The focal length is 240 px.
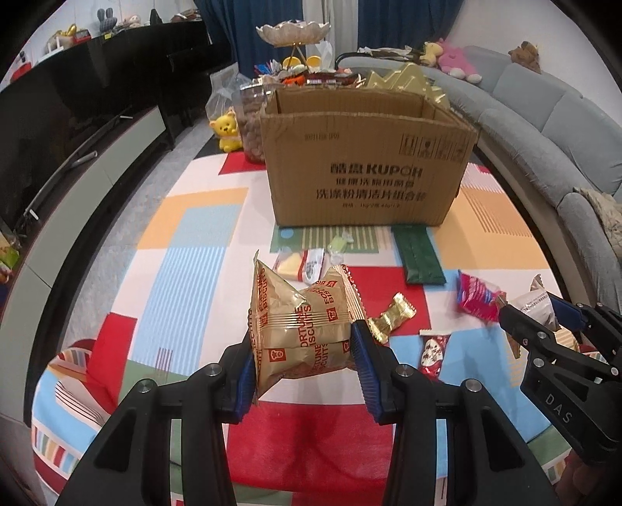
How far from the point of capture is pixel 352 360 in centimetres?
10.7

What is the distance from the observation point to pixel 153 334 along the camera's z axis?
23.2 centimetres

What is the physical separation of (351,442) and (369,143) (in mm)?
275

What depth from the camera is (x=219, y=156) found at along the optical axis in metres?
0.448

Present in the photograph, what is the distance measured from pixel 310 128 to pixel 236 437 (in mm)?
290

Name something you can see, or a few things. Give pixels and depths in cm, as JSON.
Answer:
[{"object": "gold biscuit packet", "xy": [299, 331], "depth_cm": 9.3}, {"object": "desk", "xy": [202, 234], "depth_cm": 31.9}, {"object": "cardboard box", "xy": [366, 171], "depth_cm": 23.0}]

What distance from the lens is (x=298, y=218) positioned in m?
0.291

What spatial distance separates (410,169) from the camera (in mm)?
223

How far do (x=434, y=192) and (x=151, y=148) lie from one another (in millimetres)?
1662

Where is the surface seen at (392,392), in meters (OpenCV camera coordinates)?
(0.027, 0.041, 0.066)

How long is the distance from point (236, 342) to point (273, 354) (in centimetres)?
15.8

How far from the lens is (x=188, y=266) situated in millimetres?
288

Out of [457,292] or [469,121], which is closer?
[457,292]

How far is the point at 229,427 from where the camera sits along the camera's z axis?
0.580ft

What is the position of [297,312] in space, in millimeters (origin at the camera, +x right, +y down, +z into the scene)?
(-4, 20, 96)

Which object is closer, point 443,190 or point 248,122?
point 443,190

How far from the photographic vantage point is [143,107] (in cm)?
114.0

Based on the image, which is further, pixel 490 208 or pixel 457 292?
pixel 490 208
